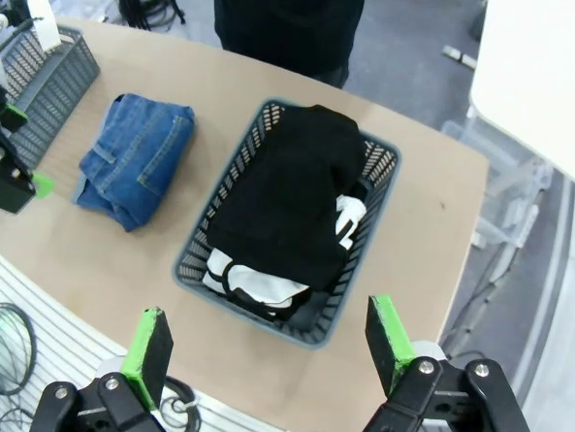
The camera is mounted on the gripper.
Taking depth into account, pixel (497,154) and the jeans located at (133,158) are 158 cm apart.
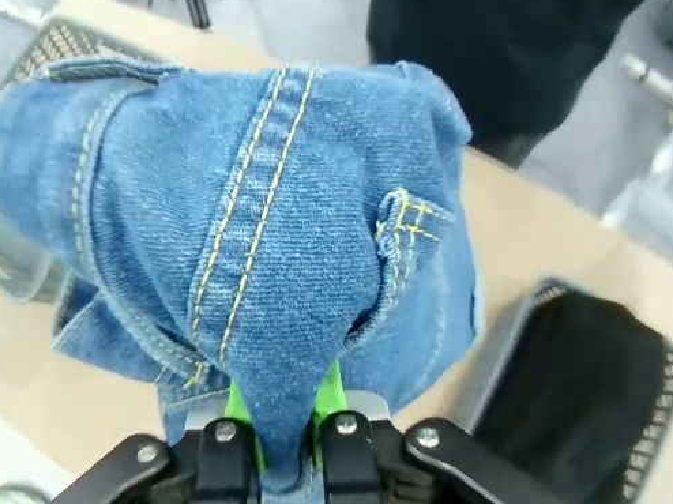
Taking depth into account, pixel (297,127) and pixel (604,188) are 174 cm apart.
